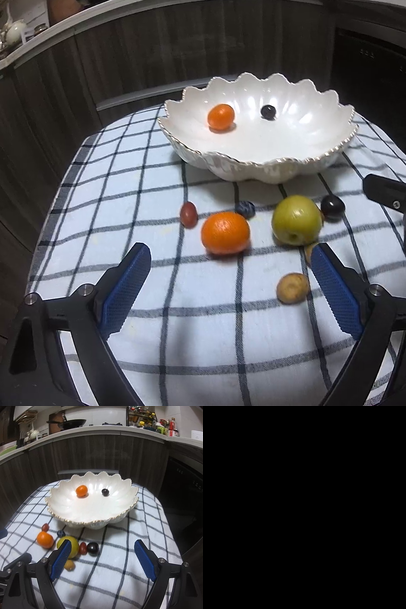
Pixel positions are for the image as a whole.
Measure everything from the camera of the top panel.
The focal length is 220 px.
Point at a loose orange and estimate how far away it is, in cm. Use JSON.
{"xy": [225, 233], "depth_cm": 18.0}
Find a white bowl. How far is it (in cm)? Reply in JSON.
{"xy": [268, 170], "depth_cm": 20.6}
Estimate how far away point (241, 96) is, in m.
0.392
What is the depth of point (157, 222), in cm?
23.4
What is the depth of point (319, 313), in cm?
15.0
